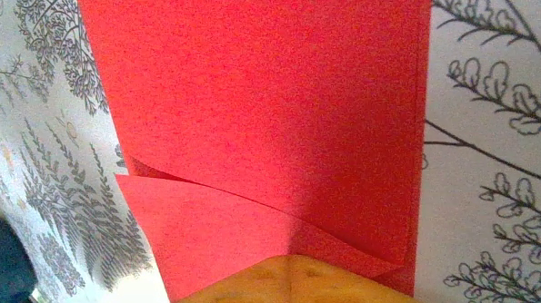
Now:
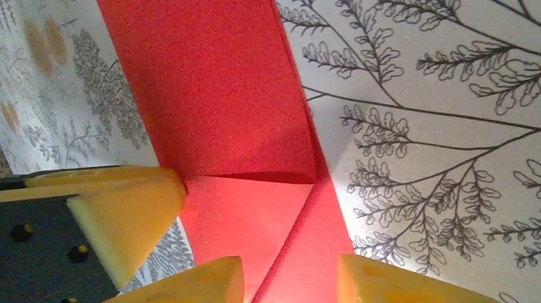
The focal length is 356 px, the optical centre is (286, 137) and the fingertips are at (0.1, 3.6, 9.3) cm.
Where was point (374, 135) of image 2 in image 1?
[539, 231]
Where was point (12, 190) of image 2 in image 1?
out of view
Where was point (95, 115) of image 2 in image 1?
[31, 51]
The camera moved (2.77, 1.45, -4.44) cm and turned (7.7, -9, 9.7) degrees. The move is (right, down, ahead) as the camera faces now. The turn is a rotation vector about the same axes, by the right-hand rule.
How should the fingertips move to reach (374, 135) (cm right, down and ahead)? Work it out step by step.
In image 1: (539, 231)
Lens distortion: small
Corrected for the turn = (539, 231) rotated by (-7.7, 9, -9.7) degrees = (668, 244)
Disparity in x = 668 - 374 = 294 px
Pixels from centre = 668 - 286 = 382 px
Depth = (focal length * move right - pixels from centre * move ahead) / disparity = (356 * 2.77 - 382 * (-4.44)) / 294 = (986.12 - (-1696.08)) / 294 = 2682.2 / 294 = 9.1 cm
Right of the camera = (x - centre x) * depth / focal length = (374 - 286) * 9.1 / 356 = 2.2 cm
Down from the camera = (y - centre y) * depth / focal length = (135 - 137) * 9.1 / 356 = -0.1 cm
Offset = (right, down, depth) - fingertips = (2.2, -0.1, 9.1) - (0.1, 3.6, 9.3) = (2.1, -3.7, -0.2) cm
Between the fingers? no
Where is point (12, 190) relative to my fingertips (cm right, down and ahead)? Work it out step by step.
In image 1: out of view, so can't triangulate
Estimated depth ~ 13.0 cm
Right of the camera ~ -10.2 cm
Down from the camera ~ 2.0 cm
Offset = (right, down, depth) - fingertips = (-10.2, 2.0, 13.0) - (0.1, 3.6, 9.3) = (-10.3, -1.6, 3.7) cm
Between the fingers? no
